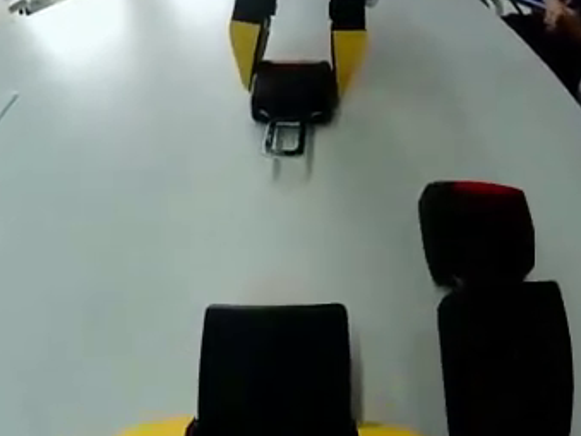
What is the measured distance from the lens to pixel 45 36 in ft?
1.346

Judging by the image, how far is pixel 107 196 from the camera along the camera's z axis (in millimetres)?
187

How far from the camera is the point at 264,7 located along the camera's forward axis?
0.200 metres

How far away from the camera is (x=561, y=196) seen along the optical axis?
0.180 meters

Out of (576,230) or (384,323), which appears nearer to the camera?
(384,323)

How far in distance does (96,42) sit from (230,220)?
335mm

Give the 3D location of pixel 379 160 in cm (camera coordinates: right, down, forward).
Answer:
(4.9, -3.2, 19.5)

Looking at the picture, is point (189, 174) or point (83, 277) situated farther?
point (189, 174)

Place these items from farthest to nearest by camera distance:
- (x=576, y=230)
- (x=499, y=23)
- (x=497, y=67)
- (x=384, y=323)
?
(x=499, y=23), (x=497, y=67), (x=576, y=230), (x=384, y=323)

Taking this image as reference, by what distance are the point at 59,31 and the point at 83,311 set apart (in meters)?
0.486

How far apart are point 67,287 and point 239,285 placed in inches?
3.46

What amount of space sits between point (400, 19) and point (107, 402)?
15.79 inches

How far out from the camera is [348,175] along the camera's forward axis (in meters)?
0.189

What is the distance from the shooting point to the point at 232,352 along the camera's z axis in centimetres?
10.0

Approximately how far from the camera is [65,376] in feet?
0.408

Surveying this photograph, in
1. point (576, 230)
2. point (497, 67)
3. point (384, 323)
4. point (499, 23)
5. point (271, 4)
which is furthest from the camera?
point (499, 23)

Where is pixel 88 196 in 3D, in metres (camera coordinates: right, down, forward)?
(-0.117, -0.014, 0.188)

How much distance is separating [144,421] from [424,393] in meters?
0.109

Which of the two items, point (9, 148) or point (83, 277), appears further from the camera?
point (9, 148)

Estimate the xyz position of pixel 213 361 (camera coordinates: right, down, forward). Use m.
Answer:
(-0.022, 0.042, 0.098)

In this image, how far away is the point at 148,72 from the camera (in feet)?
0.896

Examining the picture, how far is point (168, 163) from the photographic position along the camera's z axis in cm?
20.0

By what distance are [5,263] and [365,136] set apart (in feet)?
0.741
